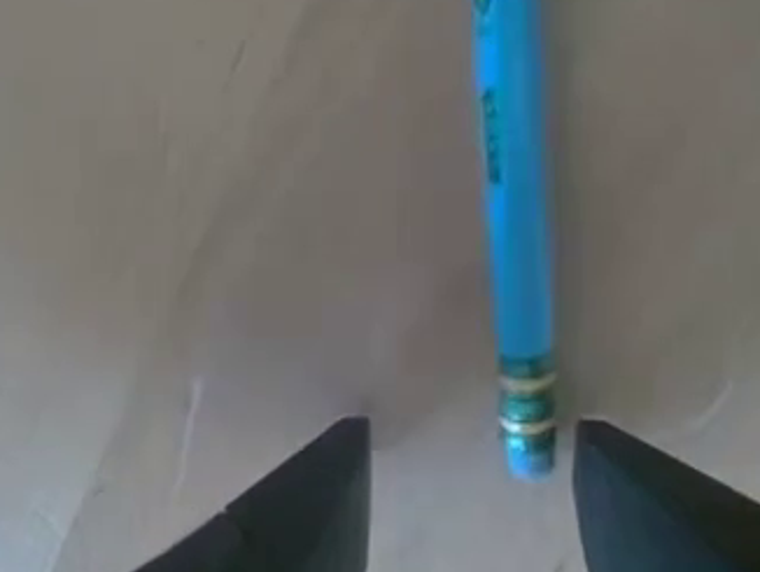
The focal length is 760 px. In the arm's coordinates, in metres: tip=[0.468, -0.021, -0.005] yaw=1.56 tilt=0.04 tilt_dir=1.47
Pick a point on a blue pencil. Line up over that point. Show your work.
Blue pencil: pixel (532, 421)
Going straight down, the gripper lands at: (465, 469)
Offset right in the picture ≈ 0.008 m
Offset up in the picture ≈ 0.010 m
Picture right, in the arm's axes = (cos(yaw), sin(yaw)) = (cos(1.56), sin(1.56)) = (0.011, 1.000)
Picture up, in the arm's axes = (-sin(yaw), cos(yaw)) = (-1.000, 0.011)
Move = offset right × picture right + offset up × picture up = 0.008 × (0.011, 1.000) + 0.010 × (-1.000, 0.011) = (-0.010, 0.008) m
New position = tip + move = (0.468, -0.021) + (-0.010, 0.008) = (0.458, -0.013) m
Length of the move = √((-0.010)² + 0.008²) = 0.013 m
Lined up before moving (within 0.02 m)? 0.013 < 0.02, so yes
